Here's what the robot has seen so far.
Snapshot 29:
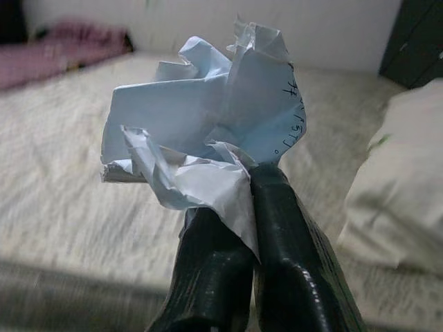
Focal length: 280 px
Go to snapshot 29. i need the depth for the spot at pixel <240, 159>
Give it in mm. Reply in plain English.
Approximately 97 mm.
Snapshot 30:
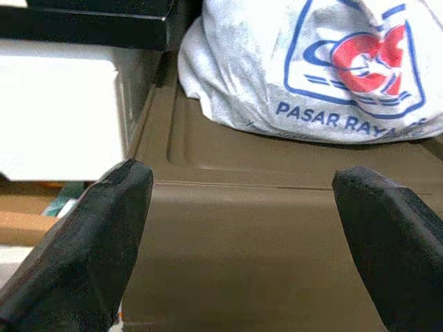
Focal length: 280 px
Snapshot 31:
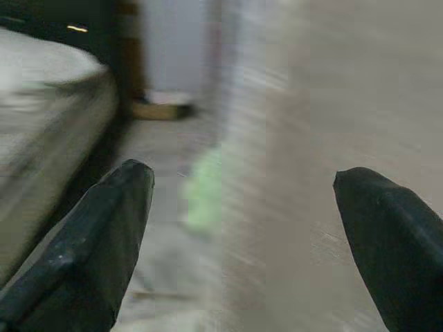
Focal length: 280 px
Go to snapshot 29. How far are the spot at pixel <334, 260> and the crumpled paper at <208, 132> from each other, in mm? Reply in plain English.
Roughly 61 mm.
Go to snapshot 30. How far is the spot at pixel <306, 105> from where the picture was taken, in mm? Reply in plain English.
Estimated at 275 mm.
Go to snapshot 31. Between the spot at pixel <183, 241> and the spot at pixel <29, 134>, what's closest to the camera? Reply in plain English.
The spot at pixel <29, 134> is closest.
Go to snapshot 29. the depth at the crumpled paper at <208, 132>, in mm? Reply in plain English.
104 mm from the camera.
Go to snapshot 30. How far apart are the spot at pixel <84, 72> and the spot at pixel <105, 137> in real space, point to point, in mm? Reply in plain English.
Straight line: 75 mm.
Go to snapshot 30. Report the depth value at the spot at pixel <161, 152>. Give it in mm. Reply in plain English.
Its depth is about 244 mm.
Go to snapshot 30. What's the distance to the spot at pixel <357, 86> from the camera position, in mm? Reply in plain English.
The spot at pixel <357, 86> sits about 260 mm away.
